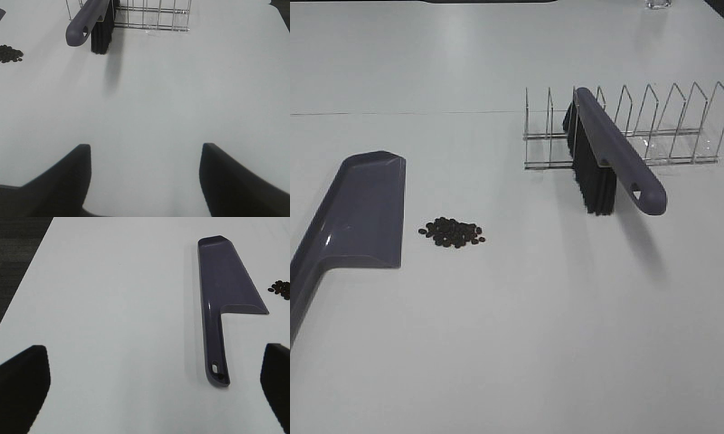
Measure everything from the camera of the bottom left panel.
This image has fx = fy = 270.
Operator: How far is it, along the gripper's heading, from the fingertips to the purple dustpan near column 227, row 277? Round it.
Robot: About 38 cm
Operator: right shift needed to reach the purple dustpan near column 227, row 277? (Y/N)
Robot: Y
